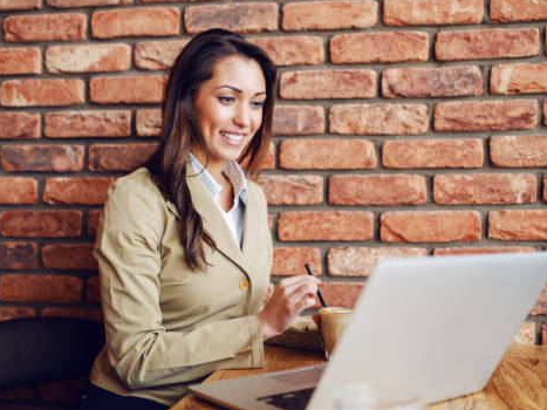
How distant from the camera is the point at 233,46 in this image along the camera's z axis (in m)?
1.40

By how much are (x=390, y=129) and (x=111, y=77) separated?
82 cm

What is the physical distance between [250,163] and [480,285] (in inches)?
38.2

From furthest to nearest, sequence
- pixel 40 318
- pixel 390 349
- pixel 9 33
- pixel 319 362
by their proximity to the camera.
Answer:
pixel 9 33
pixel 40 318
pixel 319 362
pixel 390 349

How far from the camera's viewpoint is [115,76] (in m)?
1.59

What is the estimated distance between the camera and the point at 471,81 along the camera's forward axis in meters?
1.46

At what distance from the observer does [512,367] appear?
1043 millimetres

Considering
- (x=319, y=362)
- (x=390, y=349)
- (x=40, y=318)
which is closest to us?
(x=390, y=349)

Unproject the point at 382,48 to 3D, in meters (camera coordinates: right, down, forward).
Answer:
(0.30, -0.43, 1.49)

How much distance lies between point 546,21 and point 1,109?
157 centimetres

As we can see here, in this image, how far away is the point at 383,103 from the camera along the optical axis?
4.89 ft

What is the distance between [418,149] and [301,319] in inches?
22.6

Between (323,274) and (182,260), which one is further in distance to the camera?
(323,274)

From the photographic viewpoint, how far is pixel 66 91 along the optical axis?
161 centimetres

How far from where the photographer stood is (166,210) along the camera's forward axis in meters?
1.27

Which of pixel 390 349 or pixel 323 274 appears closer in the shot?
pixel 390 349

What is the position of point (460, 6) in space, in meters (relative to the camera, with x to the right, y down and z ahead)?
(0.51, -0.54, 1.46)

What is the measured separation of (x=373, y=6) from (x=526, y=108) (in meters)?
0.50

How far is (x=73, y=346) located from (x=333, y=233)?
29.3 inches

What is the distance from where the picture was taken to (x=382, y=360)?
2.05 ft

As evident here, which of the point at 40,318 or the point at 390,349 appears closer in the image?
the point at 390,349

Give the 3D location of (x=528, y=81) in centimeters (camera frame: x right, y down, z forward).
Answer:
(68, -33, 144)

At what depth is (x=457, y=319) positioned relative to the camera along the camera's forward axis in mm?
670
